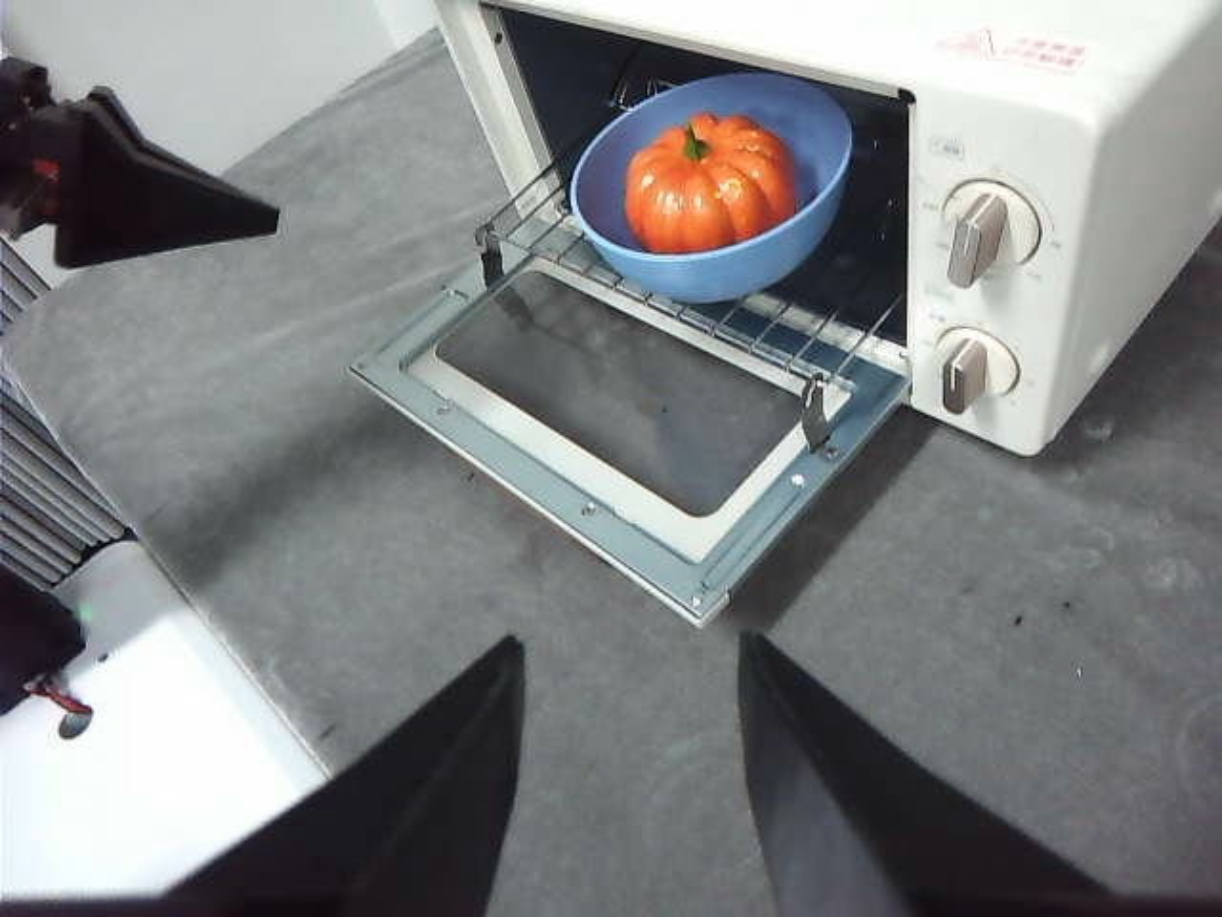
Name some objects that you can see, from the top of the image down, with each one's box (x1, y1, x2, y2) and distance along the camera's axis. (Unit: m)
white toaster oven: [353, 0, 1222, 625]; 0.287 m
blue bowl: [571, 73, 852, 302]; 0.409 m
orange pumpkin: [626, 113, 796, 254]; 0.392 m

